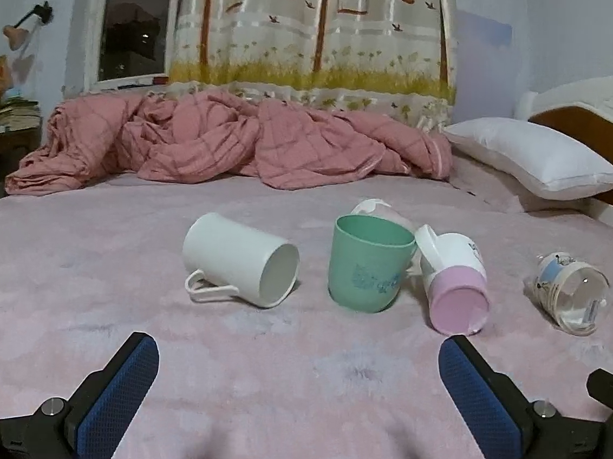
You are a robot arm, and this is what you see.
the tall white mug at x=250, y=265 - width	3.0 inches
the green cup at x=371, y=250 depth value	12.6 inches
distance between the pink blanket at x=194, y=138 and the pink-and-white cup at x=452, y=265	34.5 inches
